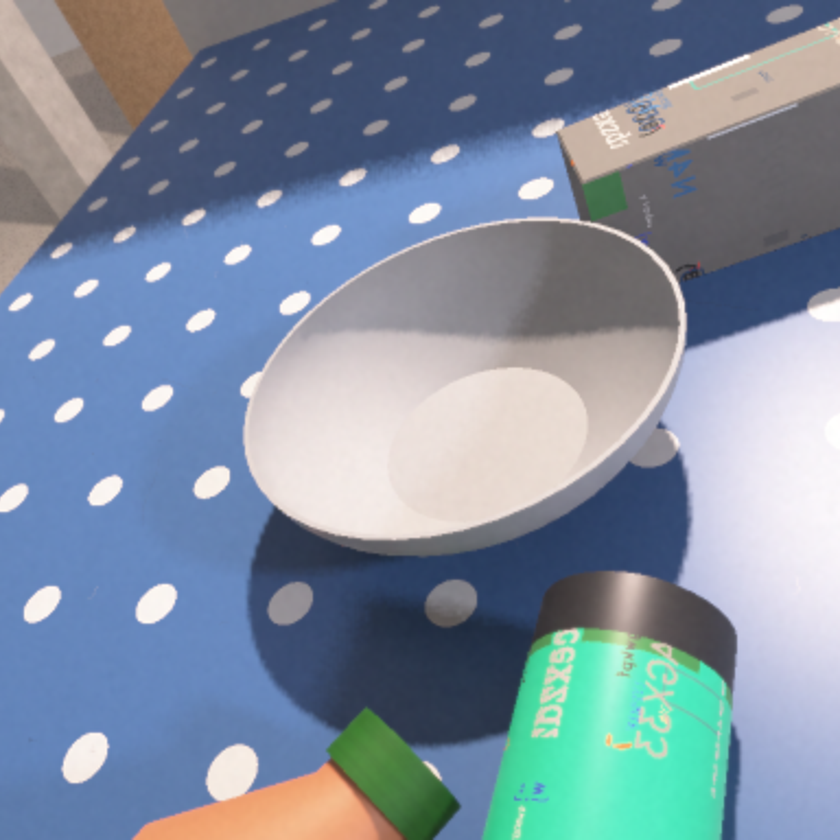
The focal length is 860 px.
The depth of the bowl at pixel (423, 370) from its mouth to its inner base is 1.6 inches.
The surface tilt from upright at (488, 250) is 23°.
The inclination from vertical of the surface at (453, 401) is 90°.
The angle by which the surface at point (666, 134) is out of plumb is 90°.
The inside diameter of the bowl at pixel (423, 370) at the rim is 5.5 inches.
